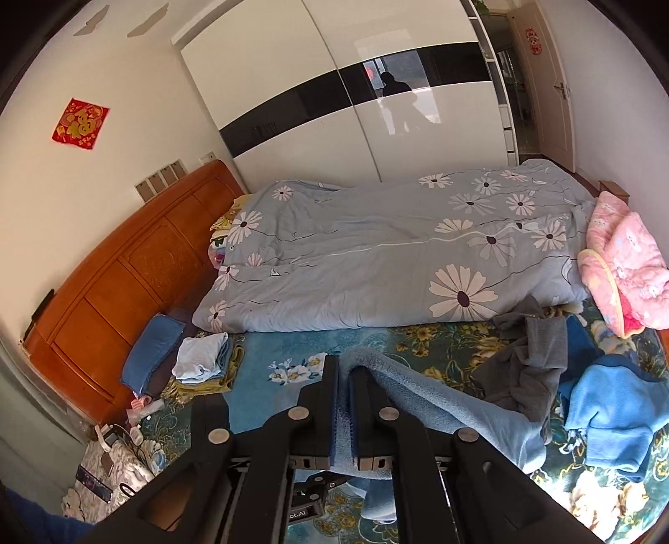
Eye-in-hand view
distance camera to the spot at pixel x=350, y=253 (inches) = 39
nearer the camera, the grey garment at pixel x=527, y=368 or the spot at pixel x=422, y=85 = grey garment at pixel x=527, y=368
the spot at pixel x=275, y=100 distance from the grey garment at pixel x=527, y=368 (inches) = 83
